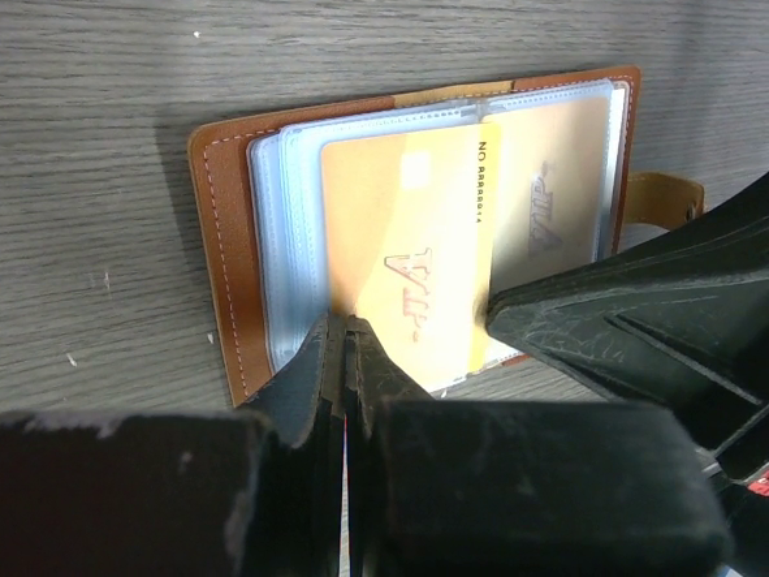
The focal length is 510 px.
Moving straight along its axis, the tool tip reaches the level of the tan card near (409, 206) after 23 mm.
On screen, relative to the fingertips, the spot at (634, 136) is higher.
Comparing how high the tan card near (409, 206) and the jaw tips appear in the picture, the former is higher.
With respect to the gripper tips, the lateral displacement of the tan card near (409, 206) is 19 mm right.
